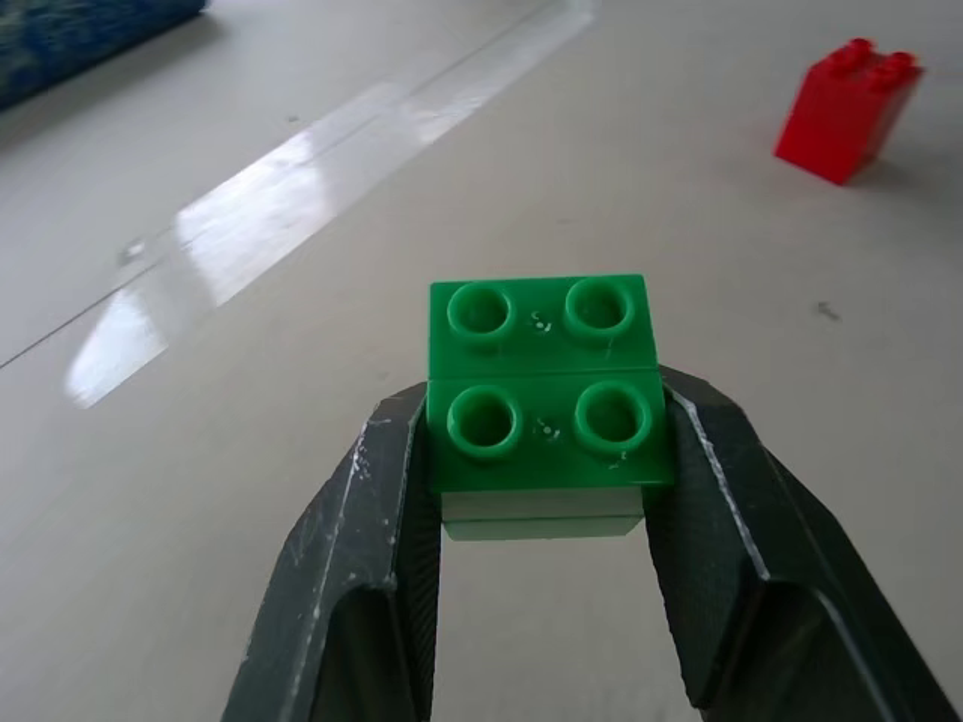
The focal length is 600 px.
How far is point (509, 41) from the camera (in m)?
0.32
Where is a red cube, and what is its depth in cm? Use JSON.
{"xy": [853, 94], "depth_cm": 21.0}
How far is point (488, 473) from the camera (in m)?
0.08
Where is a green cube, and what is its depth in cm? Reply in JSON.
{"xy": [546, 405], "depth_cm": 8.1}
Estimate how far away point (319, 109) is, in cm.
29.9
